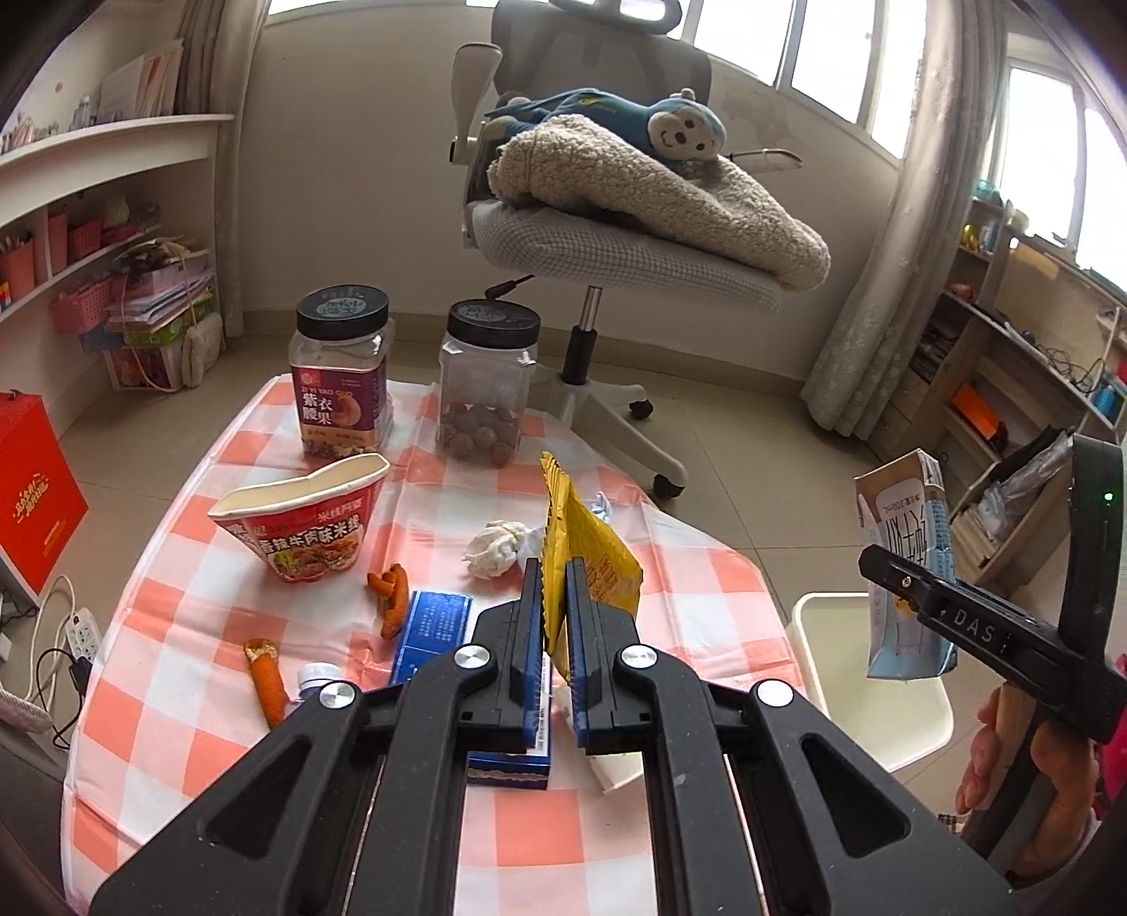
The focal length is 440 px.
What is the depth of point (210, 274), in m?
0.862
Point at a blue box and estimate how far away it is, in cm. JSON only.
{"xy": [437, 628], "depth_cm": 25.5}
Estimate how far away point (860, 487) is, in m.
0.198
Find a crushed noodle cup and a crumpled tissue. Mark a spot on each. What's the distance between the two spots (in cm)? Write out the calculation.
Crushed noodle cup: at (303, 525), depth ≈ 27.9 cm
Crumpled tissue: at (497, 548), depth ≈ 34.8 cm
Offset in the image plane ≈ 13.9 cm
Depth offset = 34.8 - 27.9 = 6.9 cm
Total distance = √(offset in the image plane² + depth offset²) = √(13.9² + 6.9²) = 15.5 cm
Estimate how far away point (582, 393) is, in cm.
86.7
